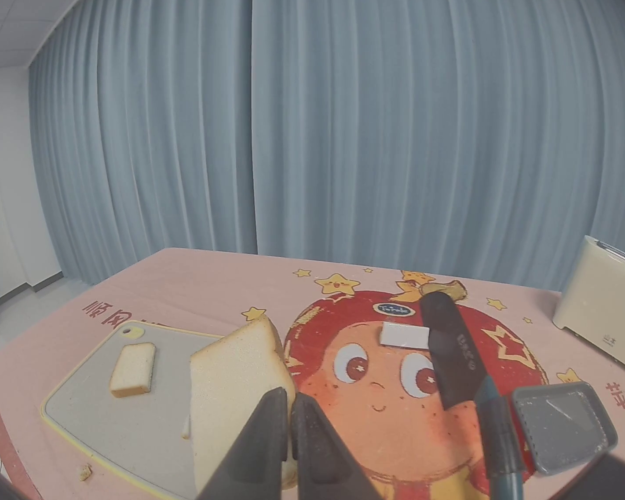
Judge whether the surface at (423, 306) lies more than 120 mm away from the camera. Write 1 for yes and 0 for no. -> 1
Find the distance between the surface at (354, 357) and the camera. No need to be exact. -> 256 mm.
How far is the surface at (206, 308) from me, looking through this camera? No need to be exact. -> 338 mm.
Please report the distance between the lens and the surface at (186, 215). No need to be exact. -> 1155 mm.
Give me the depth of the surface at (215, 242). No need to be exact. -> 1153 mm.
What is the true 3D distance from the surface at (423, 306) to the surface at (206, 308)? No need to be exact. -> 328 mm.
